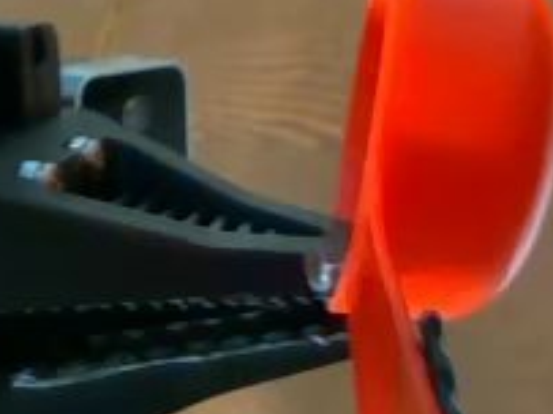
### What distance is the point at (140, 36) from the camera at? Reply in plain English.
Around 0.854 m.

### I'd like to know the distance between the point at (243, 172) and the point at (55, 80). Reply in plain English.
Approximately 0.437 m.

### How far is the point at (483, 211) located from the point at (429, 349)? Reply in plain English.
I get 0.040 m.

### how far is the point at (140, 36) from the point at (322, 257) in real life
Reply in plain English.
~0.744 m

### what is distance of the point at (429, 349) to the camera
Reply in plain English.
The camera is 0.090 m from the point at (429, 349).

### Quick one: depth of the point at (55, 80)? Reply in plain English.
The depth is 0.183 m.

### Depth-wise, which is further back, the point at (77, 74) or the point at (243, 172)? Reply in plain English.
The point at (243, 172) is further.

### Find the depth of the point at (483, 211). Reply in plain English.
Roughly 0.124 m.

